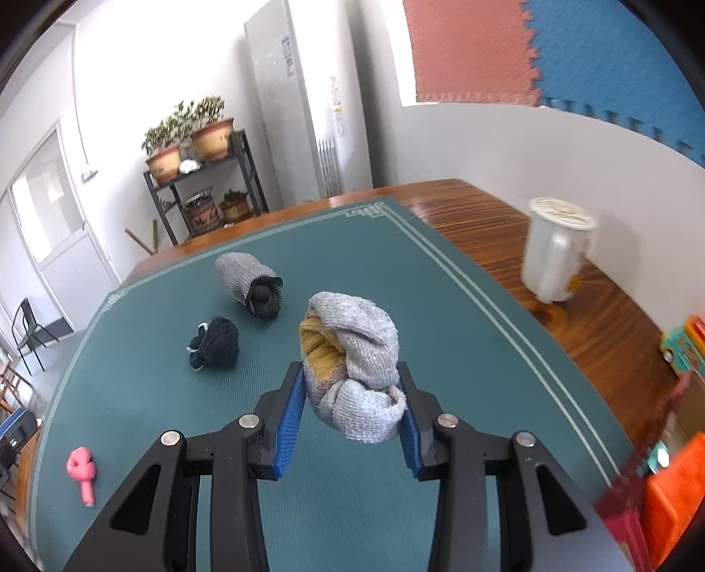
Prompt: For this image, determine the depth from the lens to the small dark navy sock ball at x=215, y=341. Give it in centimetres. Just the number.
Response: 24.2

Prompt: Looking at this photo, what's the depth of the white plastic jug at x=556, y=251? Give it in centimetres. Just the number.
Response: 20.6

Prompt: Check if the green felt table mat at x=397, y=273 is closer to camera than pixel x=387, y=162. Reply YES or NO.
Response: YES

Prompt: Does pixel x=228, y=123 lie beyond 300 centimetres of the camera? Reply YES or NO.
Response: NO

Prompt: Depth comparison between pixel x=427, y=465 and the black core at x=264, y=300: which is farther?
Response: black core at x=264, y=300

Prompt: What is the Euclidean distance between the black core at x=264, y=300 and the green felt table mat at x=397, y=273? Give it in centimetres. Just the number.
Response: 16.7

